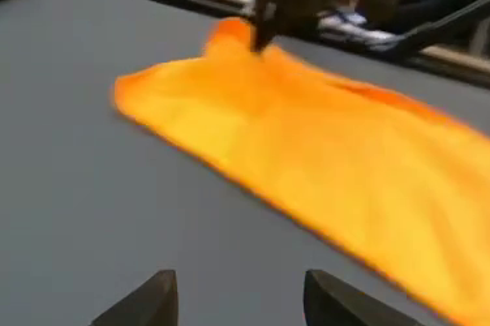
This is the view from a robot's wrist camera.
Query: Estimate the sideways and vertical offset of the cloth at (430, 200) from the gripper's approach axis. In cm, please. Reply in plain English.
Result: You'd move 18.2 centimeters right and 5.2 centimeters down.
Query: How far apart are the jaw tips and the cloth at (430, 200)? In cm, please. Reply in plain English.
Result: approx 30.8 centimeters
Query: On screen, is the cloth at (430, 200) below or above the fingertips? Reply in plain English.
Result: The cloth at (430, 200) appears above the fingertips in the camera image.
